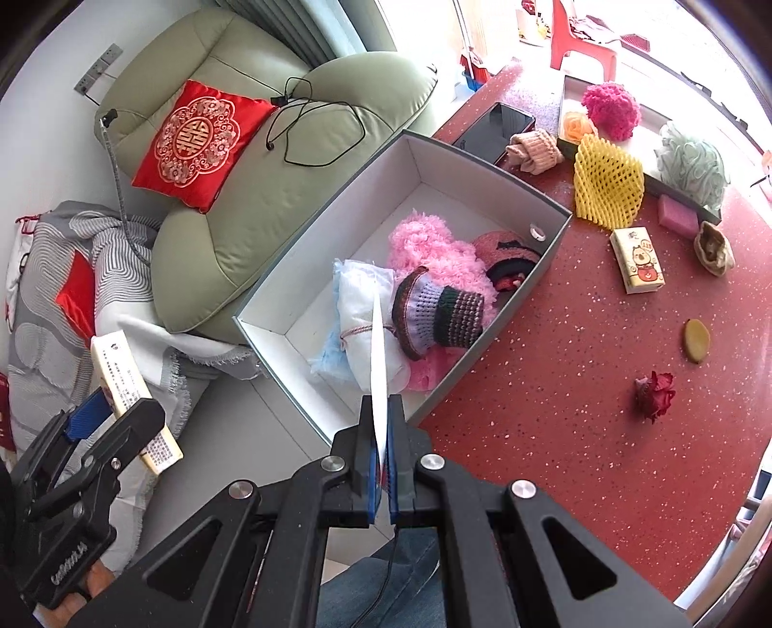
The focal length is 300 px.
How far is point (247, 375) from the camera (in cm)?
94.7
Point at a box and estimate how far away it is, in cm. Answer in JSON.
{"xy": [285, 317], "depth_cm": 35.4}
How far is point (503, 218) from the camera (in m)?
0.294
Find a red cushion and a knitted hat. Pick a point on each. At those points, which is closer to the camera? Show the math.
Red cushion: at (210, 125), depth ~ 63.8 cm
Knitted hat: at (430, 315), depth ~ 22.8 cm
Compare the depths: 22.8 < 63.8
Closer to the camera: knitted hat
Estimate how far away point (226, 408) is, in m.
1.091
